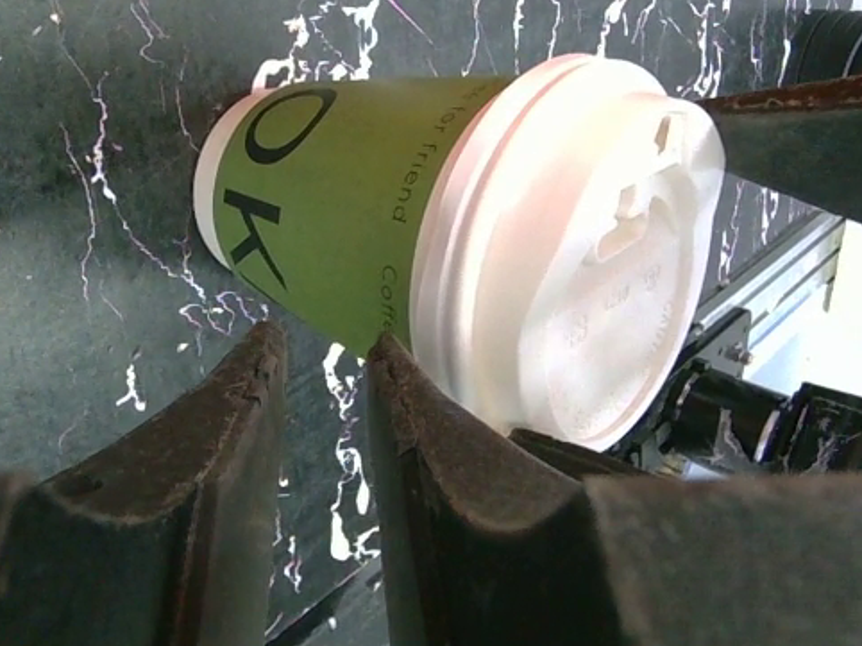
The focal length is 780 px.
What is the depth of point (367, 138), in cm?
16.6
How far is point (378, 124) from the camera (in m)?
0.17
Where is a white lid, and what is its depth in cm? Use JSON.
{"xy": [567, 226], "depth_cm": 13.2}
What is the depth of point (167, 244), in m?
0.22
